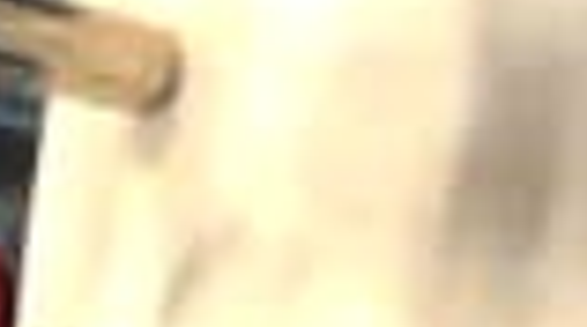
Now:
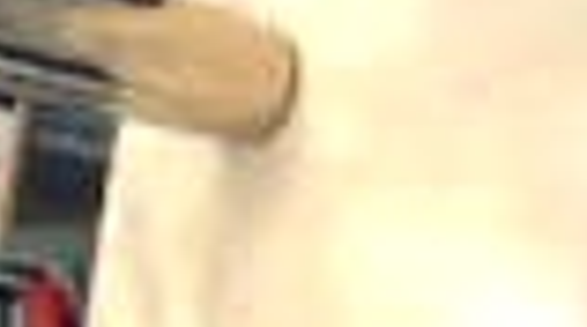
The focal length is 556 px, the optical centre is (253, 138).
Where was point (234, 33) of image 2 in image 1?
[136, 33]
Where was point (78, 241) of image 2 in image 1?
[12, 205]
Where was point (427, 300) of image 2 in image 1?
[255, 214]
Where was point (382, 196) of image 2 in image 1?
[231, 147]
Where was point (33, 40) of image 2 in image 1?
out of view
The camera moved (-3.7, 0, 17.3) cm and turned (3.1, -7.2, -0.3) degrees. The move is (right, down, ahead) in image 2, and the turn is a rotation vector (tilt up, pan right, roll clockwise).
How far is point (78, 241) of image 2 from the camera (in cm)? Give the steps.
Same point in image 1: (12, 205)
Lens distortion: too large to triangulate
Depth by eye ≈ 254.7 cm
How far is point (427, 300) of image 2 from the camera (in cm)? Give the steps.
Same point in image 1: (255, 214)
Lens distortion: too large to triangulate
Depth by eye ≈ 29.8 cm
